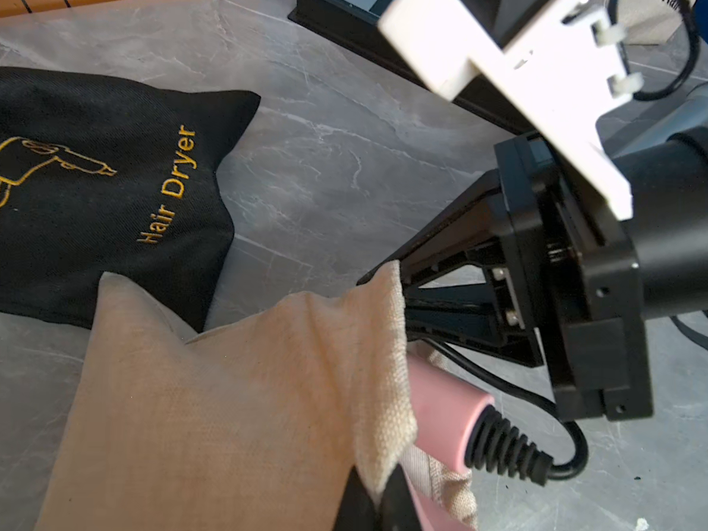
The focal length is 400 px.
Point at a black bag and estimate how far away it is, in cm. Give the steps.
Position in the image: (24, 181)
Edges: (31, 316), (58, 72)
Size in the image = √((58 - 31)² + (316 - 72)²) = 245 px
True size ≈ 15.0 cm
Distance = focal length × true size / size in the image = 400 × 15.0 / 245 = 24.5 cm
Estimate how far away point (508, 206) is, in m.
0.133
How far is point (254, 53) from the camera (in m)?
0.408
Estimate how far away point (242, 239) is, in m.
0.321
